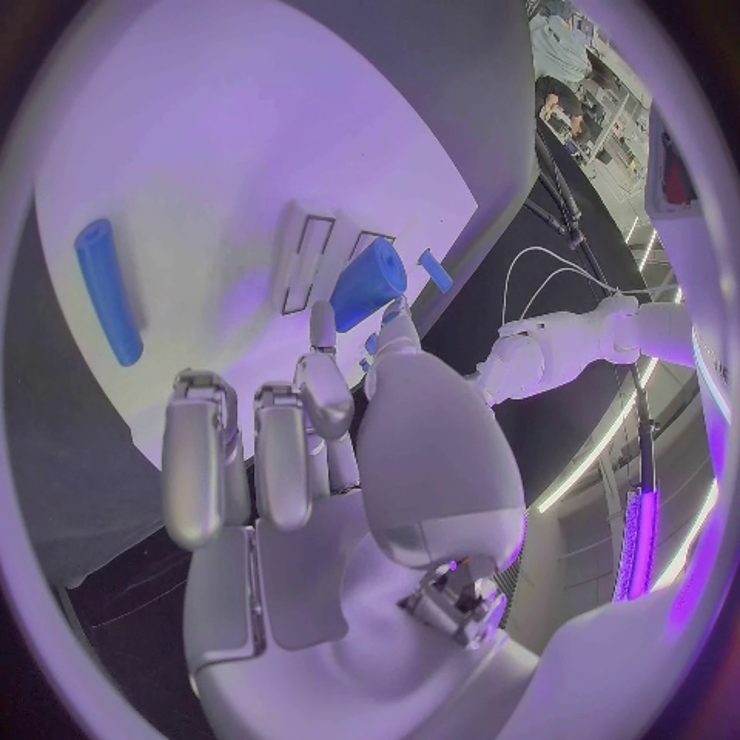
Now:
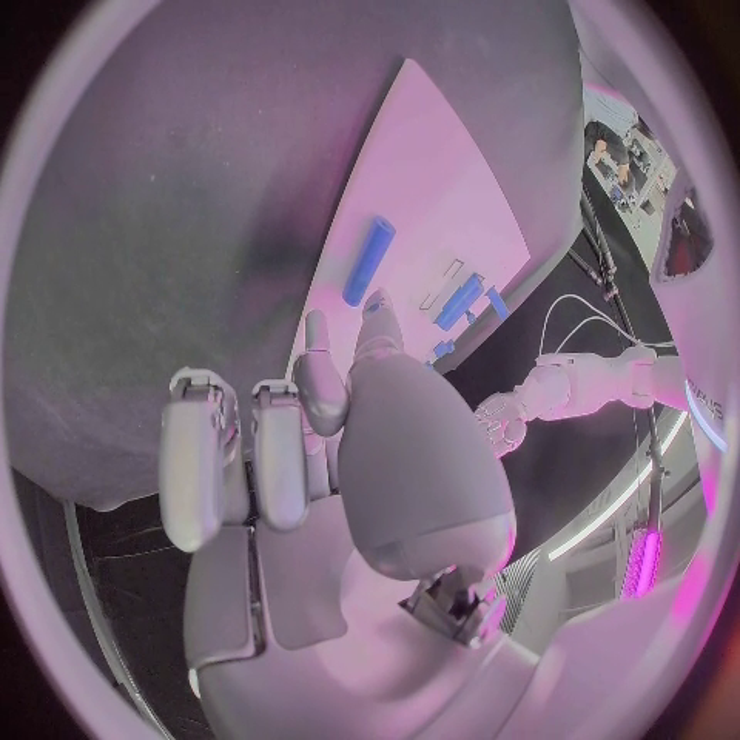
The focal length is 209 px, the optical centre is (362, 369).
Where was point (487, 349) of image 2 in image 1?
[445, 322]
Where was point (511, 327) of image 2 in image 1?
[468, 295]
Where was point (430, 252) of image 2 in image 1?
[261, 225]
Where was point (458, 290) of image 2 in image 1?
[348, 272]
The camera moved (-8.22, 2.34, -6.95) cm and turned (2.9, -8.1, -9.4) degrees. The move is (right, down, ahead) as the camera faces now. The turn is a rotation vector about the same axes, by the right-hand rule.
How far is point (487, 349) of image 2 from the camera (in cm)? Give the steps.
In image 1: (445, 322)
Lens distortion: too large to triangulate
Depth by eye ~ 75.5 cm
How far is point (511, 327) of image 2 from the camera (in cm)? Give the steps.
In image 1: (468, 295)
Lens distortion: too large to triangulate
Depth by eye ~ 67.2 cm
